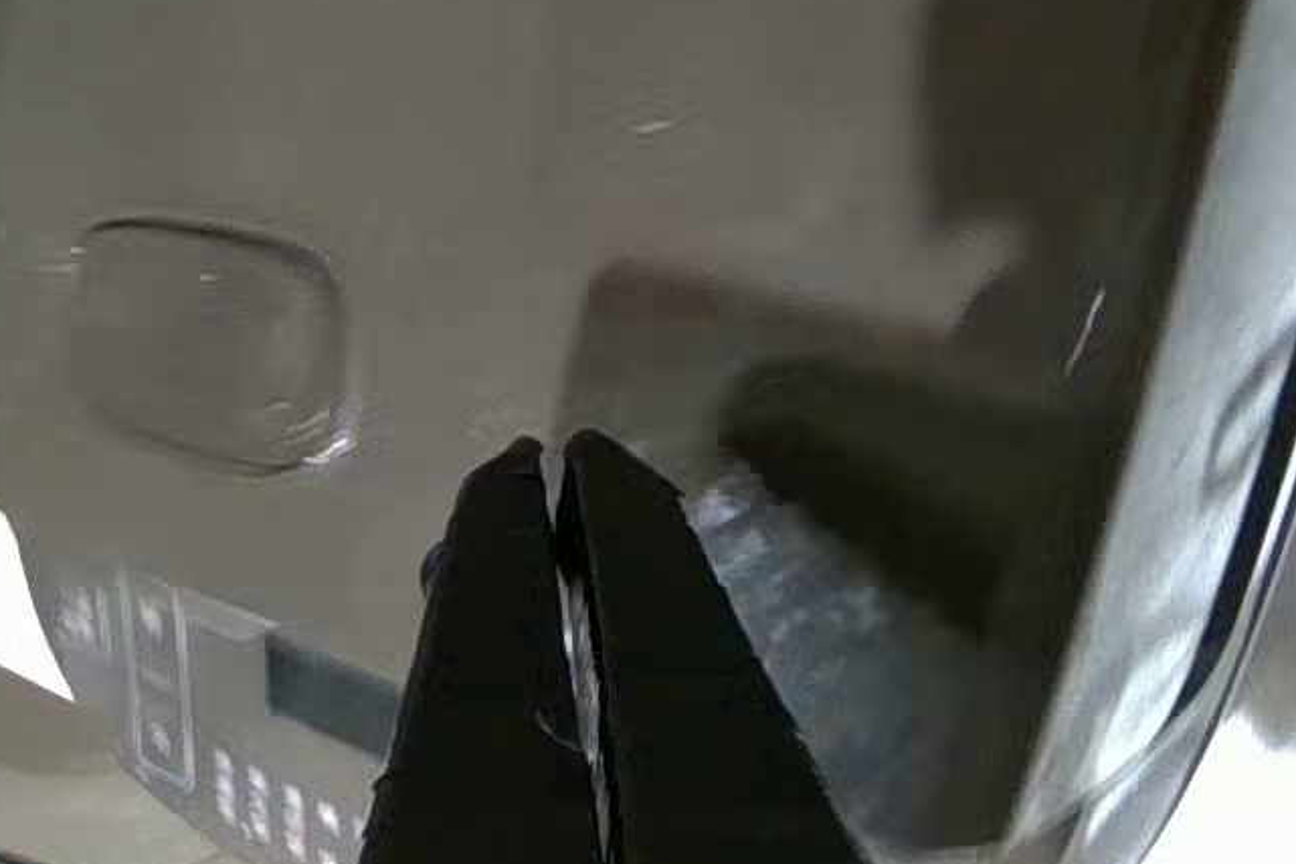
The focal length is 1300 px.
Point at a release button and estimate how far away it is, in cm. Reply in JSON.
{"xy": [207, 340], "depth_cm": 23.2}
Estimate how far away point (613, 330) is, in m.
0.18
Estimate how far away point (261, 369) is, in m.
0.23
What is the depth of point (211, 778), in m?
0.26
